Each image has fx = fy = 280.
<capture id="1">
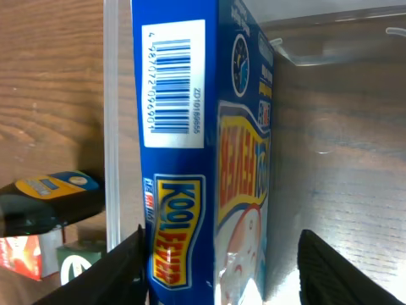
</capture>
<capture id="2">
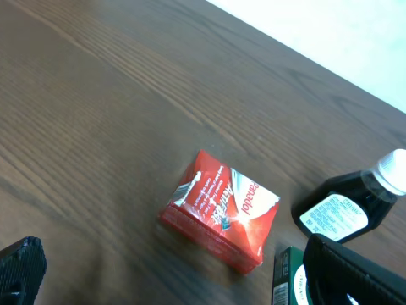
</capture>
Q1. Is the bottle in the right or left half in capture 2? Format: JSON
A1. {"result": "right"}

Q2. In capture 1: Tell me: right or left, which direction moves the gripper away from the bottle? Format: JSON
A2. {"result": "right"}

